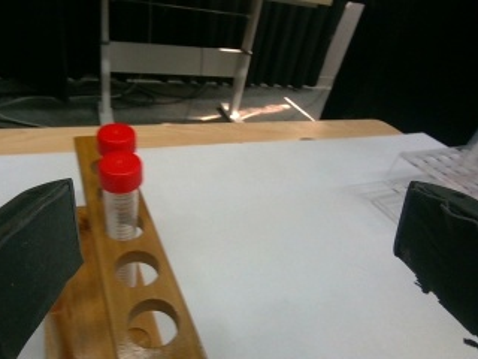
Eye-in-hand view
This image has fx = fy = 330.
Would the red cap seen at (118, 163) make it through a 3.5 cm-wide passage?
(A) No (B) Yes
B
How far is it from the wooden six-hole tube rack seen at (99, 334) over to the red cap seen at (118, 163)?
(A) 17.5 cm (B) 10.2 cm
B
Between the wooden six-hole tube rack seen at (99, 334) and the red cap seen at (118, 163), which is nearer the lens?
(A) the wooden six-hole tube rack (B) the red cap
B
